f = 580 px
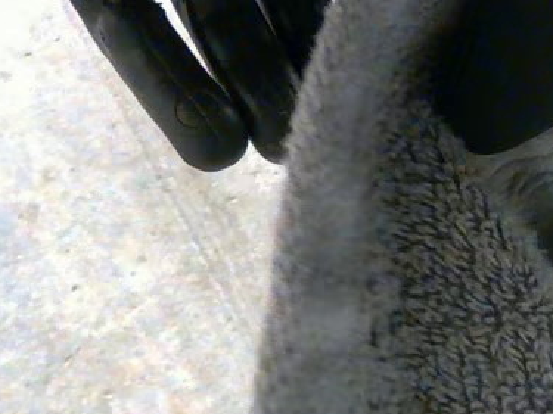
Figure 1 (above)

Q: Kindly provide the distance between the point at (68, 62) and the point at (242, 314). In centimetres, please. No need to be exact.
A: 33 cm
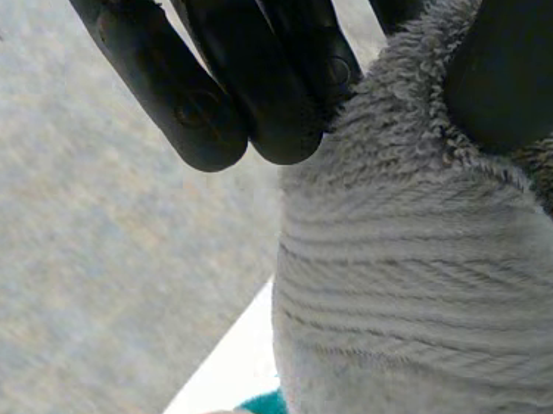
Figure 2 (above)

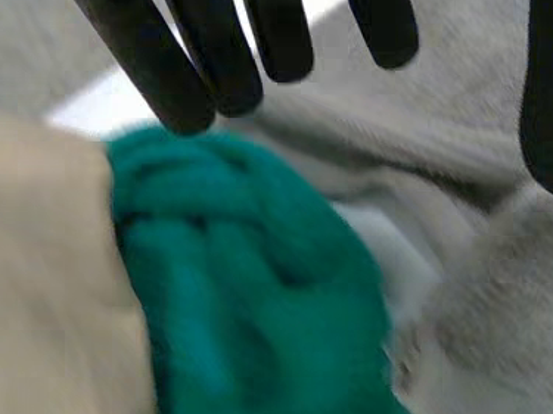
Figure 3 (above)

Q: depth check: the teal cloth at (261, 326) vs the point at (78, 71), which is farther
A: the point at (78, 71)
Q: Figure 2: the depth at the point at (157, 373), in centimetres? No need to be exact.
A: 68 cm
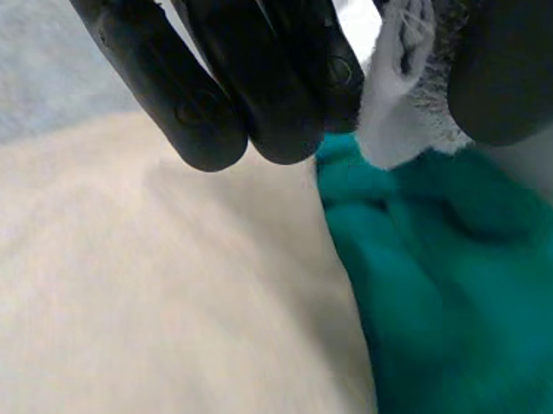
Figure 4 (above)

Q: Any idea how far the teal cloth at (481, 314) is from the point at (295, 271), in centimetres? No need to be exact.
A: 7 cm
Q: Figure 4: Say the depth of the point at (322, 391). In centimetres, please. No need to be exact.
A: 21 cm
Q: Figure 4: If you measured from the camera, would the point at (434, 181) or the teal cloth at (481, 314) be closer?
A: the teal cloth at (481, 314)
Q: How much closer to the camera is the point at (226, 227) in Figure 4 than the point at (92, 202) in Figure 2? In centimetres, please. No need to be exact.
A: 40 cm
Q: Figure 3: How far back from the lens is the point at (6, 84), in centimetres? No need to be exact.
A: 57 cm
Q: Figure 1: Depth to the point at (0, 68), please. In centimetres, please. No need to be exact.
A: 60 cm
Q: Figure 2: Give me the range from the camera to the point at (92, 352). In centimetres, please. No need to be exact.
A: 65 cm
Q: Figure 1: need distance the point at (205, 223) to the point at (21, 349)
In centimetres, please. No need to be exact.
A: 21 cm
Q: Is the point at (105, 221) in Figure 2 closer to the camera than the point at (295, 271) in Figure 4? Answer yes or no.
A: no
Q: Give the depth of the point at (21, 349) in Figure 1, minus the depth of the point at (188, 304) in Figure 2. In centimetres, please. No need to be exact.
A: -9 cm
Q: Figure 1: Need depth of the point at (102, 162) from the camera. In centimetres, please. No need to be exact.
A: 63 cm
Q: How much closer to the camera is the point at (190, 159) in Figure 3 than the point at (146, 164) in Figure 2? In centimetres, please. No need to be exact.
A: 33 cm
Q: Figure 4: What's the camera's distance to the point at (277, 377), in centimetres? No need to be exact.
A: 21 cm
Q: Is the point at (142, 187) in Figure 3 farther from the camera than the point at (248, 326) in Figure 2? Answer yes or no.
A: no
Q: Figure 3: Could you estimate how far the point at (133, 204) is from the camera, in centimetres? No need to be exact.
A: 31 cm
